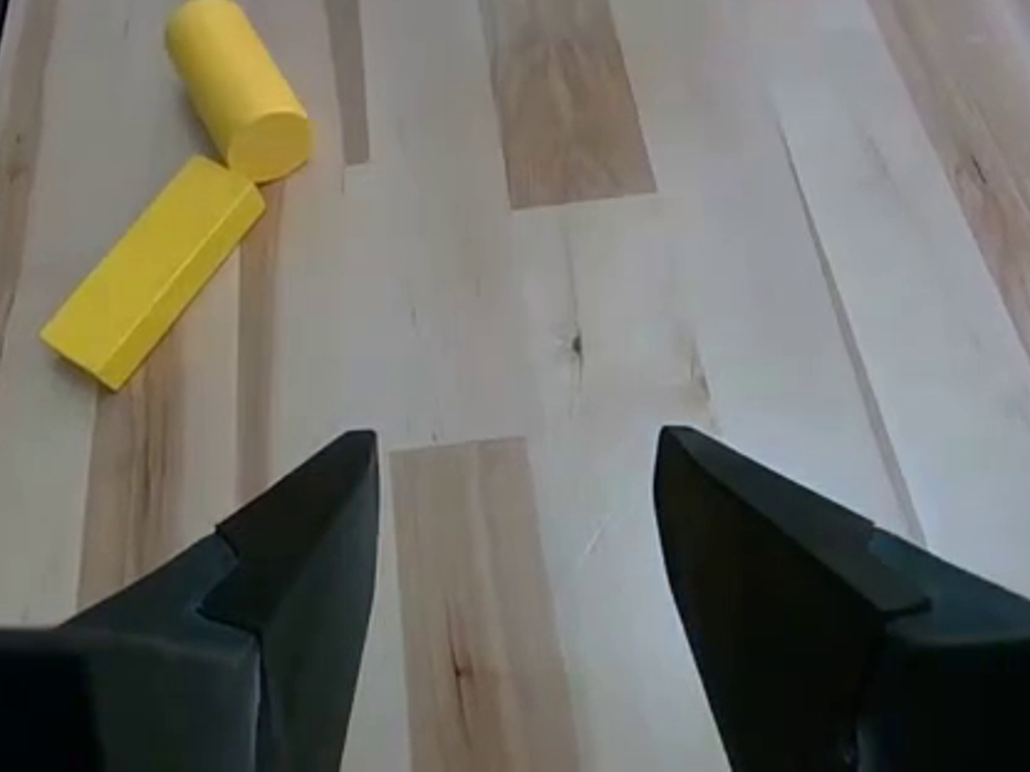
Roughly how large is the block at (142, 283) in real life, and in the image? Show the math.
True span: about 7.4 cm
Edges: (77, 364), (233, 172)
Apparent span = sqrt((233 - 77)^2 + (364 - 172)^2) = 247 px
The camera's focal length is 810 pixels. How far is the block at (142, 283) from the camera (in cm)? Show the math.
Depth = focal length * true span / apparent span = 810 * 7.4 / 247 = 24.3 cm
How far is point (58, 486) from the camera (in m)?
0.228
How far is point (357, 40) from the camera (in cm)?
29.2
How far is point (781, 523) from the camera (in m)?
0.076
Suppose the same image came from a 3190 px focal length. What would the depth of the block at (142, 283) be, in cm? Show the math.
Depth = focal length * true span / apparent span = 3190 * 7.4 / 247 = 95.6 cm
